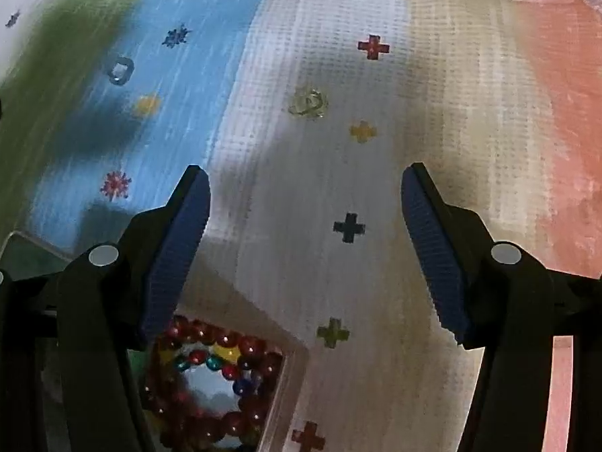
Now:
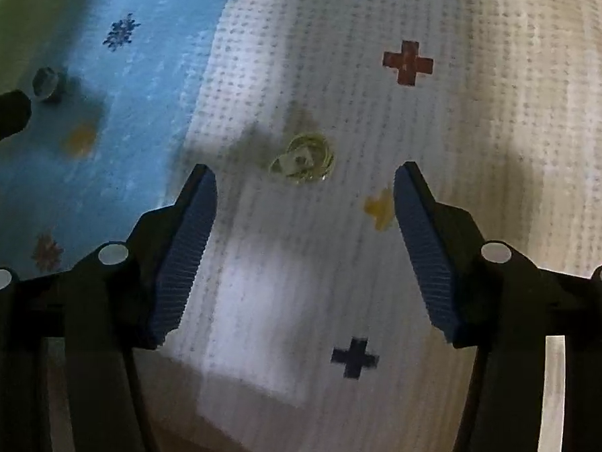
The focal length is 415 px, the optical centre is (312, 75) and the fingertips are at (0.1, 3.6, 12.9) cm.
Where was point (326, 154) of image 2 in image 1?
[322, 101]
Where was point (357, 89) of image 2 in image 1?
[341, 63]
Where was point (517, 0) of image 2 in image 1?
[443, 8]
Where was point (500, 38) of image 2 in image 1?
[432, 32]
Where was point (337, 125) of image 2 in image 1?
[329, 84]
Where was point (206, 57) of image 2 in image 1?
[242, 48]
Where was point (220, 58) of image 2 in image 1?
[251, 48]
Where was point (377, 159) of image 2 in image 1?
[355, 103]
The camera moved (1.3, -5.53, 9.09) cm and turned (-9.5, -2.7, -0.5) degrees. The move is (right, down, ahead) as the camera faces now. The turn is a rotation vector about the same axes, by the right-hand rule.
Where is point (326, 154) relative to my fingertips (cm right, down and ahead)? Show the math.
Match in image 1: (322, 101)
Lens distortion: small
Corrected for the turn = (322, 101) rotated by (9.5, 2.7, 0.5) degrees = (342, 32)
Parallax in y = 32 - 154 = -122 px
Pixels from centre = 32 - 75 = -43 px
Depth = (focal length * move down - pixels from centre * move ahead) / parallax = (415 * (-5.53) - (-43) * 9.09) / (-122) = (-2294.95 - (-390.87)) / (-122) = -1904.08 / (-122) = 15.6 cm
Right of the camera = (x - centre x) * depth / focal length = (326 - 312) * 15.6 / 415 = 0.5 cm
Down from the camera = (y - centre y) * depth / focal length = (154 - 75) * 15.6 / 415 = 3.0 cm
Offset = (right, down, depth) - fingertips = (0.5, 3.0, 15.6) - (0.1, 3.6, 12.9) = (0.4, -0.6, 2.7) cm
Between the fingers? no
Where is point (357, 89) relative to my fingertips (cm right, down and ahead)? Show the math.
Match in image 1: (341, 63)
Lens distortion: small
Corrected for the turn = (341, 63) rotated by (9.5, 2.7, 0.5) degrees = (362, -7)
Parallax in y = -7 - 89 = -96 px
Pixels from centre = -7 - 75 = -82 px
Depth = (focal length * move down - pixels from centre * move ahead) / parallax = (415 * (-5.53) - (-82) * 9.09) / (-96) = (-2294.95 - (-745.38)) / (-96) = -1549.57 / (-96) = 16.1 cm
Right of the camera = (x - centre x) * depth / focal length = (357 - 312) * 16.1 / 415 = 1.7 cm
Down from the camera = (y - centre y) * depth / focal length = (89 - 75) * 16.1 / 415 = 0.5 cm
Offset = (right, down, depth) - fingertips = (1.7, 0.5, 16.1) - (0.1, 3.6, 12.9) = (1.6, -3.1, 3.2) cm
Between the fingers? no
